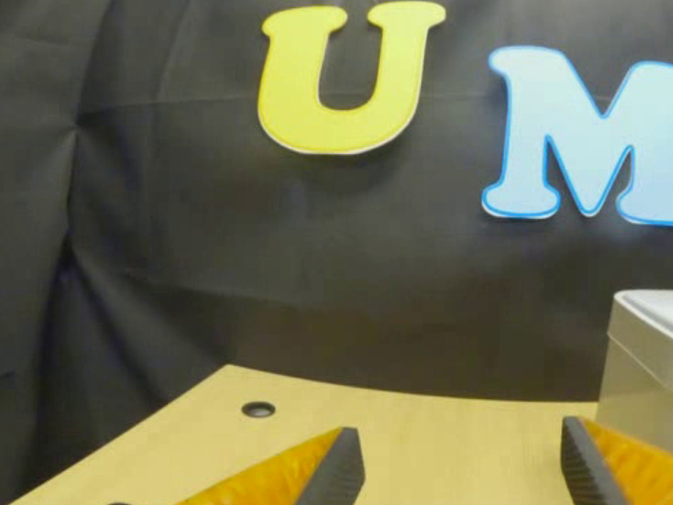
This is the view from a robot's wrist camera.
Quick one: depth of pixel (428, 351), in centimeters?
About 76.9 centimeters
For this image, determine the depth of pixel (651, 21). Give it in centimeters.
About 55.7 centimeters
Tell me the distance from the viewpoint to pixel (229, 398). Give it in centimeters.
About 77.1 centimeters
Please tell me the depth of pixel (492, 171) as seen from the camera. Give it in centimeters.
About 69.2 centimeters
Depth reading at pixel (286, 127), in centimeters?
About 78.4 centimeters
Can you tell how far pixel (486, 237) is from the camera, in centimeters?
About 70.6 centimeters
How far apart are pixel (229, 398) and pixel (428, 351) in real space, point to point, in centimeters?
About 38.7 centimeters
